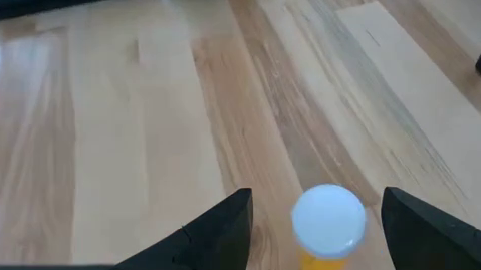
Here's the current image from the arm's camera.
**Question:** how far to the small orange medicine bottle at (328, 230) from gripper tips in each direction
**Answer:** 0.4 centimeters to the right; 1.1 centimeters down; 0.1 centimeters back

